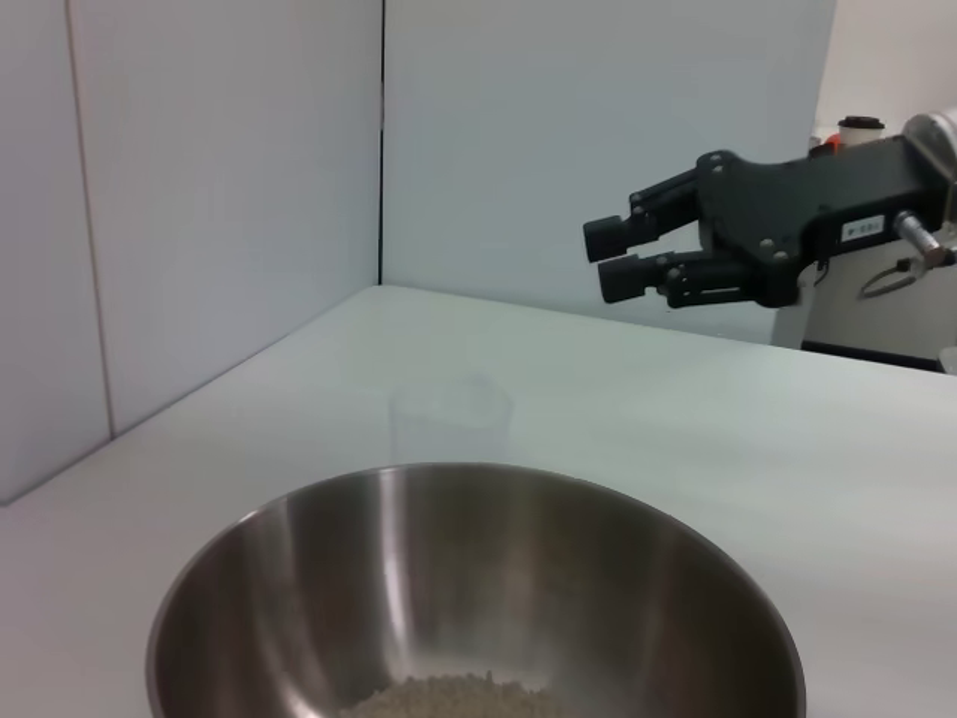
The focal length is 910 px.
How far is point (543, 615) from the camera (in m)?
0.413
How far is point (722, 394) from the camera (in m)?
0.737
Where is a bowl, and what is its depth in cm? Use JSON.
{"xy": [367, 582], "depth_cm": 40.4}
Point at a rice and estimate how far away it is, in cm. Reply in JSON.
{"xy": [470, 696], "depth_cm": 40.3}
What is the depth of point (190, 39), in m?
0.613
